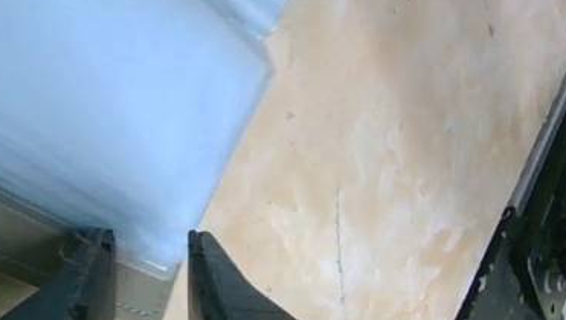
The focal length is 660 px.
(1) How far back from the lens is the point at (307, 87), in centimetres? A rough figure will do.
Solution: 22 cm
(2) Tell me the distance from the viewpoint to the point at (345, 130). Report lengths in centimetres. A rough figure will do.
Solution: 24 cm
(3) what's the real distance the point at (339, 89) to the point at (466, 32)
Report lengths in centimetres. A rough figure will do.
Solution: 10 cm
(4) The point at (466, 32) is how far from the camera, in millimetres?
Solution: 309 mm
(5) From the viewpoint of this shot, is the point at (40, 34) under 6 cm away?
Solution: no
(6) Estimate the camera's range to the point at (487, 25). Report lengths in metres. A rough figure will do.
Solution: 0.33 m
